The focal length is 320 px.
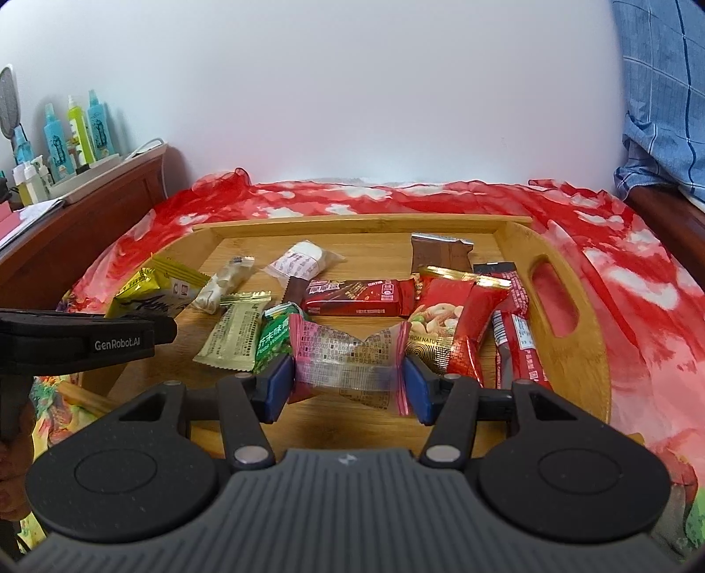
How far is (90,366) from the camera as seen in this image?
0.112 m

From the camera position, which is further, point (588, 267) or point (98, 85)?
point (98, 85)

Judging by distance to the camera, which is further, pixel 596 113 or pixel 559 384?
pixel 596 113

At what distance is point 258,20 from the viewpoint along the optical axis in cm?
44.7

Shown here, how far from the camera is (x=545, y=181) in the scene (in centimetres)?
49.4

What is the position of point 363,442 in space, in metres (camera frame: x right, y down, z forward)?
(0.008, 0.082, 0.153)

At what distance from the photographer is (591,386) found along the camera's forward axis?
133 mm

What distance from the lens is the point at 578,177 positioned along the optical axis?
1.616 feet

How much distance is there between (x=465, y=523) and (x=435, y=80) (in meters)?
0.588

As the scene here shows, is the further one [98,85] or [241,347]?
[98,85]

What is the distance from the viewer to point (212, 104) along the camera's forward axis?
0.562m

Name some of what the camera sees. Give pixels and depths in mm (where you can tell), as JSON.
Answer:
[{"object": "green wasabi pea packet", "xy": [273, 340], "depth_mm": 194}, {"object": "pink-edged clear packet", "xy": [348, 357]}, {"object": "pale green packet", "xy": [234, 335], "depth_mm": 209}, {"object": "blue cloth", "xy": [661, 97]}, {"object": "bamboo tray", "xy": [573, 353], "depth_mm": 157}, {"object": "red nut bag", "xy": [445, 322], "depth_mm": 168}]

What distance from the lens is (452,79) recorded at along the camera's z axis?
46.2 centimetres

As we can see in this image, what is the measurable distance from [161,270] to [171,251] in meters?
0.142

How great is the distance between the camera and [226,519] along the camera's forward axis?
3.8 cm

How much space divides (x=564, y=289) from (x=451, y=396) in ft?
0.553

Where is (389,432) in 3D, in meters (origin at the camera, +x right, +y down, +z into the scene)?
(0.021, 0.078, 0.155)

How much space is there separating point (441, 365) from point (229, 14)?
0.677m
